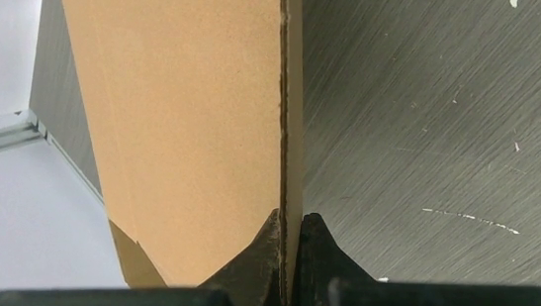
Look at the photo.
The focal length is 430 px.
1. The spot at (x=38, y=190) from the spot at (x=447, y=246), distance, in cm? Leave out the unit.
70.3
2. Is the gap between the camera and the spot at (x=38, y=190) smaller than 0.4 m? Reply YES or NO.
NO
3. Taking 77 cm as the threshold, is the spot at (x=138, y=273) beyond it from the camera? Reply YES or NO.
NO
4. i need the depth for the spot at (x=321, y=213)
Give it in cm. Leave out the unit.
45.1
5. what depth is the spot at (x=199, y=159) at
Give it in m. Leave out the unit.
0.237
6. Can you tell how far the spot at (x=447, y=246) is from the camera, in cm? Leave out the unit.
37.3
